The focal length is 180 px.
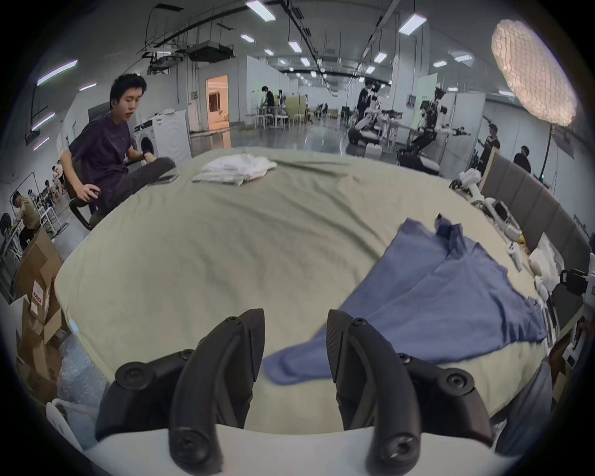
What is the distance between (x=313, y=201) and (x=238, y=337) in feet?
1.385

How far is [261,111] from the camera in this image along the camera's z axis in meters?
5.137

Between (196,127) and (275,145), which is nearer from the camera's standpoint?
(275,145)

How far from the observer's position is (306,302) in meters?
0.246

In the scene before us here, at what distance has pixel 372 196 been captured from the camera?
511 mm

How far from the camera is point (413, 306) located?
22.9cm

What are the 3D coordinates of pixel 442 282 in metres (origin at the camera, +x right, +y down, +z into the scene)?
(0.281, 0.086, 0.259)

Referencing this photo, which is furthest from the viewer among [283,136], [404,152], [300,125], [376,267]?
[300,125]

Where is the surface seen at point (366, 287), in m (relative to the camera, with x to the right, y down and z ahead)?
(0.110, 0.079, 0.263)

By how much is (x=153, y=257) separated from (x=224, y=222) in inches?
7.08

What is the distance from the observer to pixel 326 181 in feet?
1.861

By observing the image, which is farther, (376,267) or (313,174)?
(313,174)

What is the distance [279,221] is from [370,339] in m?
0.340

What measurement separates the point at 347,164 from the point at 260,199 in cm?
50.6

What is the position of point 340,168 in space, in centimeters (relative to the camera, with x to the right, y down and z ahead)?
(18.2, -30.3, 70.4)

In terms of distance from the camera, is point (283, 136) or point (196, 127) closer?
point (283, 136)

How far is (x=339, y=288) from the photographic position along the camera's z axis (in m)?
0.267

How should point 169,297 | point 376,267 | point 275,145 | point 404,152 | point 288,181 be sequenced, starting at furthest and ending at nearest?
point 275,145
point 404,152
point 288,181
point 376,267
point 169,297

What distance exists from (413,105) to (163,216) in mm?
6245

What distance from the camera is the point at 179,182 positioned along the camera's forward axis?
1.849 ft

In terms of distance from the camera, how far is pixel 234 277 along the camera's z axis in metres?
0.272

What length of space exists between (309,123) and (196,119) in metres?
4.502

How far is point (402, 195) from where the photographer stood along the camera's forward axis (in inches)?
21.73
